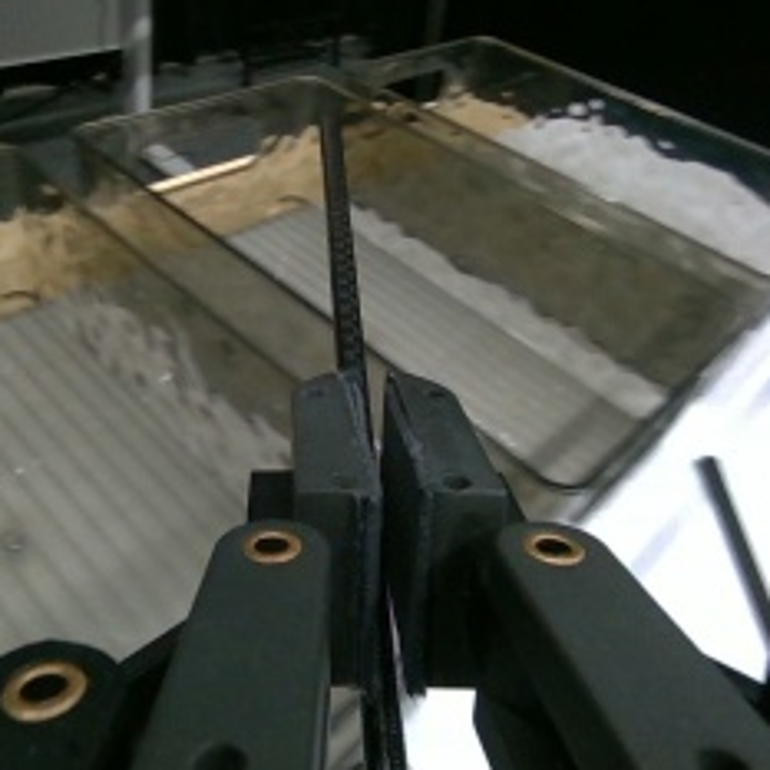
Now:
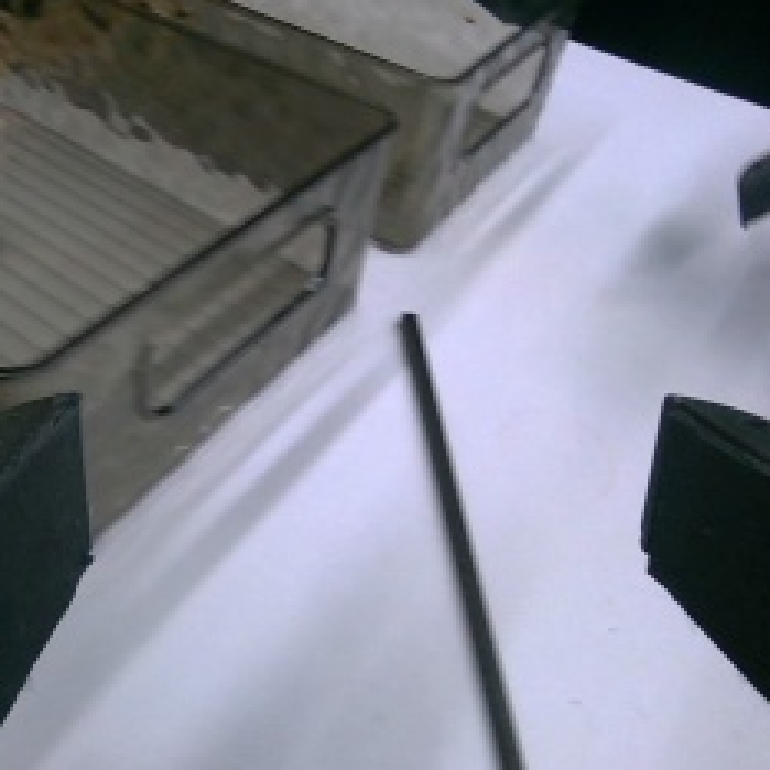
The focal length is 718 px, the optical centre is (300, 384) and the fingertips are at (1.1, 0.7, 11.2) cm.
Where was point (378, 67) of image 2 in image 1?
[717, 261]
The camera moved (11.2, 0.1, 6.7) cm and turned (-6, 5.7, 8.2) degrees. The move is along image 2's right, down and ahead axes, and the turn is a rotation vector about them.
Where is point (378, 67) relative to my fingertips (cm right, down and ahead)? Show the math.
In image 1: (717, 261)
Lens distortion: small
With the camera's turn undone = (717, 261) rotated by (6, -5.7, -8.2) degrees = (610, 138)
Shift in x = 610 - 378 = 232 px
Pixels from centre = 610 - 300 = 310 px
Depth = (focal length * move right - pixels from centre * move ahead) / shift = (718 * 11.2 - 310 * 6.7) / 232 = (8041.6 - 2077) / 232 = 5964.6 / 232 = 25.7 cm
Right of the camera = (x - centre x) * depth / focal length = (378 - 300) * 25.7 / 718 = 2.8 cm
Down from the camera = (y - centre y) * depth / focal length = (67 - 384) * 25.7 / 718 = -11.3 cm
Offset = (right, down, depth) - fingertips = (2.8, -11.3, 25.7) - (1.1, 0.7, 11.2) = (1.7, -12.0, 14.5) cm
Between the fingers? no
